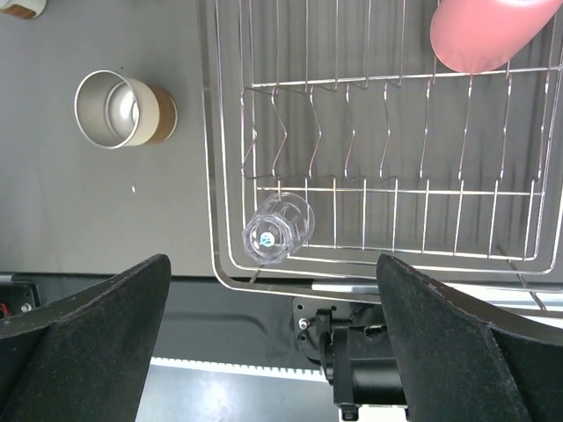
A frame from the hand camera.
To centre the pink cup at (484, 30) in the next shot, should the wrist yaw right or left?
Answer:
Right.
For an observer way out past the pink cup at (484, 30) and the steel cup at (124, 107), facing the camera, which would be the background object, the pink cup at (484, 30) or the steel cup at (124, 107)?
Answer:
The pink cup.
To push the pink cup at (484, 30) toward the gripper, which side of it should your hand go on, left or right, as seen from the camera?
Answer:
Right.
